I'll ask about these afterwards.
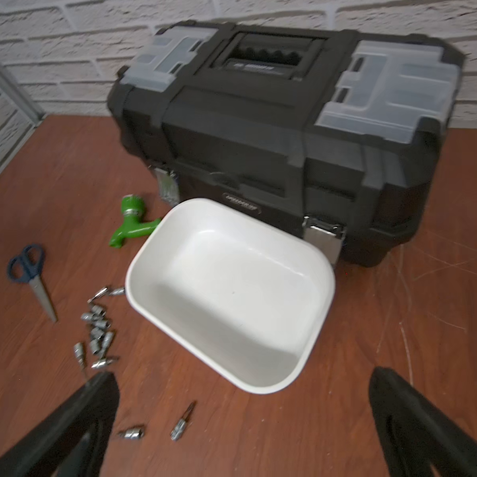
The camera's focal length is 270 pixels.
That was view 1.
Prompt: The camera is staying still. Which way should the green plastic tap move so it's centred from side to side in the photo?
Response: Right.

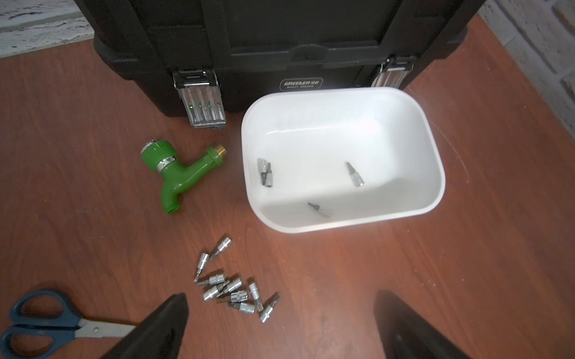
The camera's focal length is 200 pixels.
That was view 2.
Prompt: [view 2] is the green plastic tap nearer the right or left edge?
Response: Left.

